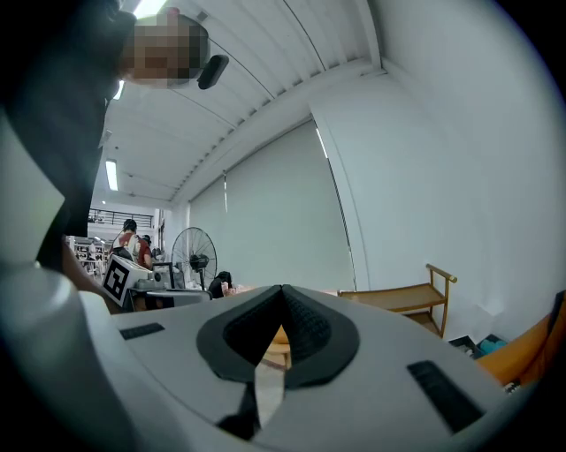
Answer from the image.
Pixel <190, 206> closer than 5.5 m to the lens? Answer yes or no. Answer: yes
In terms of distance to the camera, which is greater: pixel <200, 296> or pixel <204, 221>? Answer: pixel <204, 221>
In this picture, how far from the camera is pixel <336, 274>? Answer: about 1.12 m
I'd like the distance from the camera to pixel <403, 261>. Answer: about 0.71 m
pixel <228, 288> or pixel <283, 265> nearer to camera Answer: pixel <283, 265>
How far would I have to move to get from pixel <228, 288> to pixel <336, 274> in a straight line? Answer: about 1.61 m
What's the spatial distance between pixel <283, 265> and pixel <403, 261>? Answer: about 1.10 m
